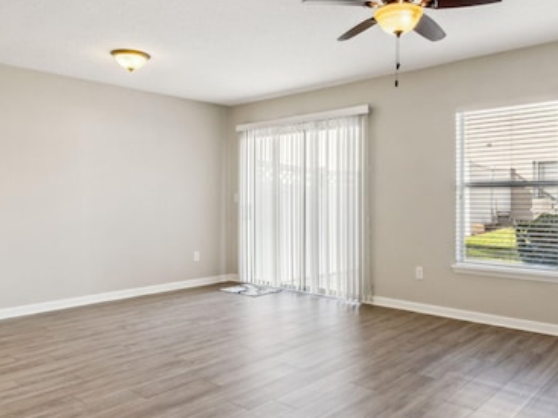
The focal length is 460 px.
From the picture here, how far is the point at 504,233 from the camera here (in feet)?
14.2

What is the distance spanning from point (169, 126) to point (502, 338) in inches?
192

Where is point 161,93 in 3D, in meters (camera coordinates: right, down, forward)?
(-1.54, -1.56, 6.37)

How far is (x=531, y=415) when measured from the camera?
2.51m

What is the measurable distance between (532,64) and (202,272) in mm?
5025

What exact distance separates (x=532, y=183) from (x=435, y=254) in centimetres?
121

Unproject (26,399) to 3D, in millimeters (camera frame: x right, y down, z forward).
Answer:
(-1541, 1174, 3036)

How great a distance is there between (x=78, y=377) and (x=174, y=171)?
3623 mm

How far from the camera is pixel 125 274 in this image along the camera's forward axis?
6.08 meters

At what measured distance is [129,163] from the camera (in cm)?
611

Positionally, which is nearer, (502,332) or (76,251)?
(502,332)

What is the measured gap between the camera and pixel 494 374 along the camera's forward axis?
3095 mm

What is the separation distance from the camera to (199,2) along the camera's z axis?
340cm

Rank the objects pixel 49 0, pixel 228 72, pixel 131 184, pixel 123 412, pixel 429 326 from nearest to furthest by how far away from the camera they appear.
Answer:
pixel 123 412, pixel 49 0, pixel 429 326, pixel 228 72, pixel 131 184

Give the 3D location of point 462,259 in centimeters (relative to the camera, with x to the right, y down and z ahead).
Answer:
(191, 52, 460)

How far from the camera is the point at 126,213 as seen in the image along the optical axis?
610 centimetres

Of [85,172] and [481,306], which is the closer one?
[481,306]

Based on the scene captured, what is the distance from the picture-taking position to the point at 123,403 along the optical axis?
2.90m

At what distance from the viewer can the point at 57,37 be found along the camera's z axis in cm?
423

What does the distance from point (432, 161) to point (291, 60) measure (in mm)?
1821

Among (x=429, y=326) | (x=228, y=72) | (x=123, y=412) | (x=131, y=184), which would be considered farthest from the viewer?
(x=131, y=184)

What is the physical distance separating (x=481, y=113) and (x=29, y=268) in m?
5.07

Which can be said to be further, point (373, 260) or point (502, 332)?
point (373, 260)
